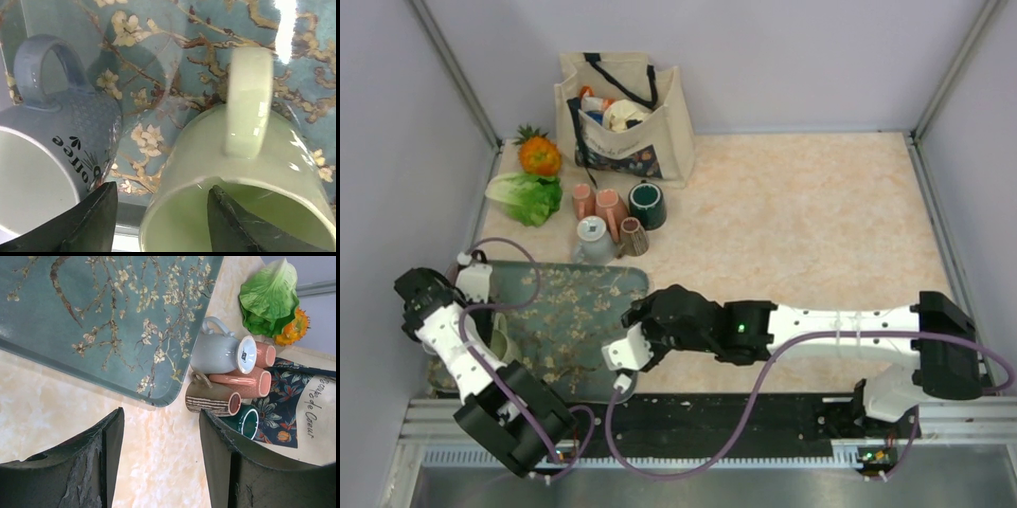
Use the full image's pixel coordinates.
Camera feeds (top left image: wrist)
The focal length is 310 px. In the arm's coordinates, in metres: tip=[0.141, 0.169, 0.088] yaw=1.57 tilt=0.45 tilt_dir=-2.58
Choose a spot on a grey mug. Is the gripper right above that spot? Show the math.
Grey mug: at (67, 125)
Going straight down, the gripper lands at: (159, 193)
Gap right in the picture ≈ -0.044 m
Gap up in the picture ≈ 0.031 m
Picture right, in the arm's axes = (cos(yaw), sin(yaw)) = (cos(1.57), sin(1.57)) = (0.001, 1.000)
Picture up, in the arm's axes = (-sin(yaw), cos(yaw)) = (-1.000, 0.001)
Move = gap right · picture right + gap up · picture up = -0.044 · (0.001, 1.000) + 0.031 · (-1.000, 0.001) = (-0.031, -0.044) m
Goal = tip + move = (0.141, 0.169) + (-0.031, -0.044) = (0.110, 0.125) m
Distance to move = √((-0.031)² + (-0.044)²) = 0.054 m
Lined up (within 0.02 m)? 0.054 ≥ 0.02, so no
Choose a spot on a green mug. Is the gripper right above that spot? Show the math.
Green mug: at (271, 164)
Going straight down, the gripper lands at: (159, 193)
Gap right in the picture ≈ 0.048 m
Gap up in the picture ≈ 0.027 m
Picture right, in the arm's axes = (cos(yaw), sin(yaw)) = (cos(1.57), sin(1.57)) = (0.001, 1.000)
Picture up, in the arm's axes = (-sin(yaw), cos(yaw)) = (-1.000, 0.001)
Move = gap right · picture right + gap up · picture up = 0.048 · (0.001, 1.000) + 0.027 · (-1.000, 0.001) = (-0.027, 0.048) m
Goal = tip + move = (0.141, 0.169) + (-0.027, 0.048) = (0.114, 0.217) m
Distance to move = √((-0.027)² + 0.048²) = 0.055 m
Lined up (within 0.02 m)? 0.055 ≥ 0.02, so no
